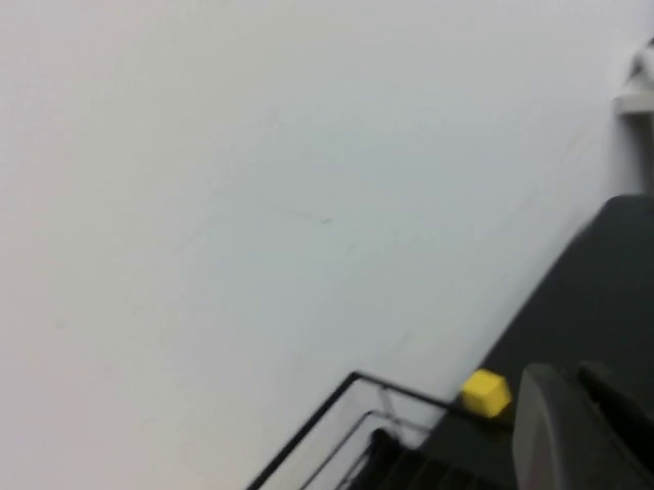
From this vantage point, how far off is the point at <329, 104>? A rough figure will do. 62 cm.
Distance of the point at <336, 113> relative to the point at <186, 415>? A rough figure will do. 33 cm.
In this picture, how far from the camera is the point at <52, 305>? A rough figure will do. 46 cm.
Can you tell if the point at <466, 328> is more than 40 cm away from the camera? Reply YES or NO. YES.
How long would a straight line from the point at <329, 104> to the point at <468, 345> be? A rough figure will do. 43 cm.
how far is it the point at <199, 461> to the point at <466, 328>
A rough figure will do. 44 cm.
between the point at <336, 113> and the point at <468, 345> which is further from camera The point at <468, 345>.
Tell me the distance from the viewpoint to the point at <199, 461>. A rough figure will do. 57 cm.
